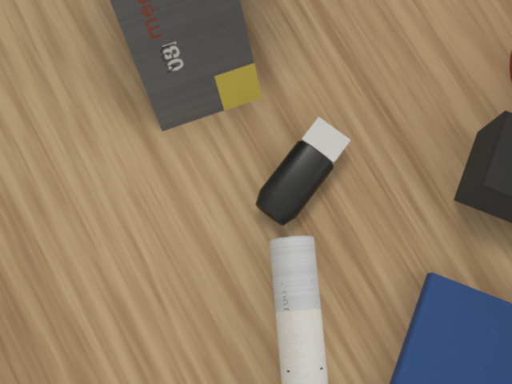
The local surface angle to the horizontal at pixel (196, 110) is 57 deg.
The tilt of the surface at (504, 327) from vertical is 90 deg.
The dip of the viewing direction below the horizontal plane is 80 deg.
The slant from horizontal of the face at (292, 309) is 18 deg.
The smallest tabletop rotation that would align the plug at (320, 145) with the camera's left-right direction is 53 deg.
